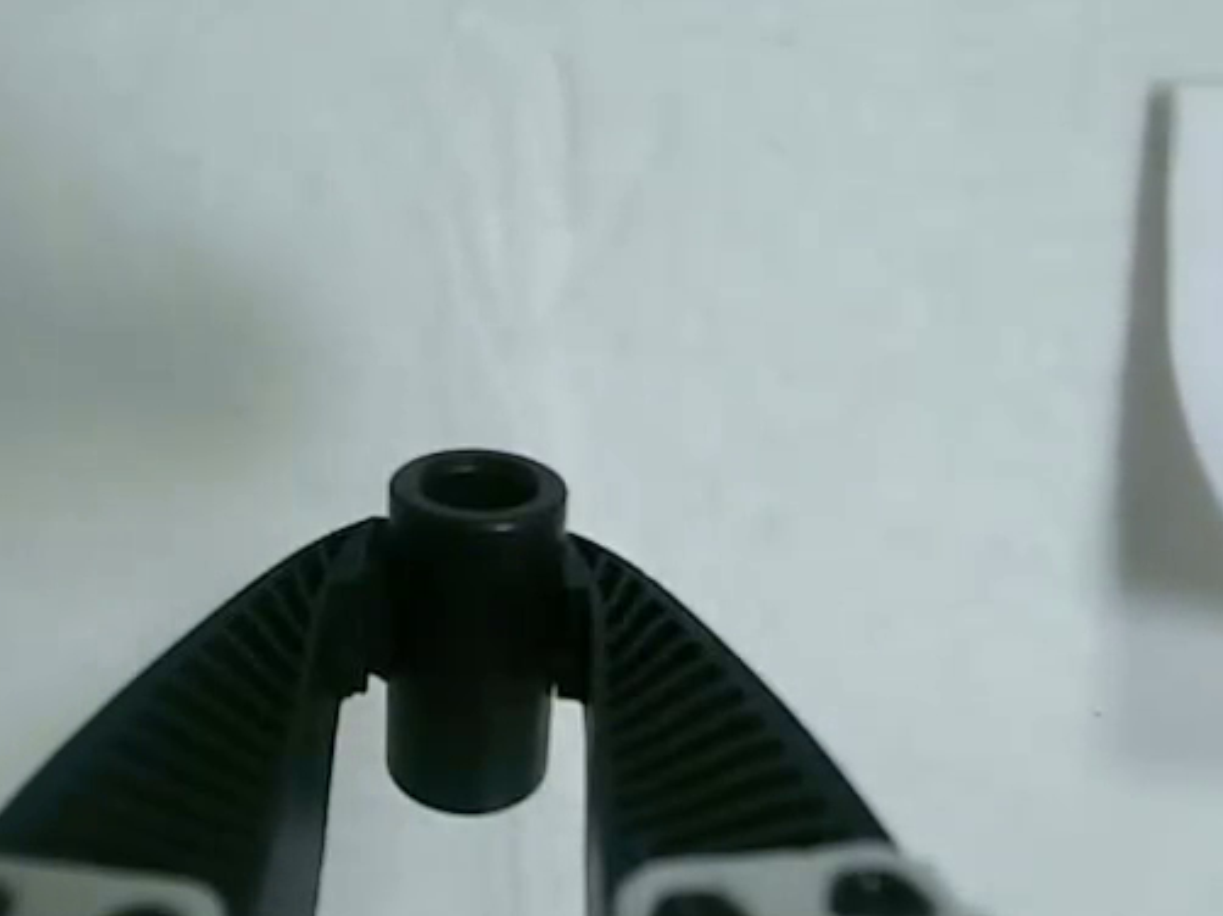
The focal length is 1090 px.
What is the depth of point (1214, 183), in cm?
17.3
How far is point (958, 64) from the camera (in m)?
0.174
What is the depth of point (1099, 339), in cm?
18.0
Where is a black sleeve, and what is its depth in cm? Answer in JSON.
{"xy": [471, 658], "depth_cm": 12.6}
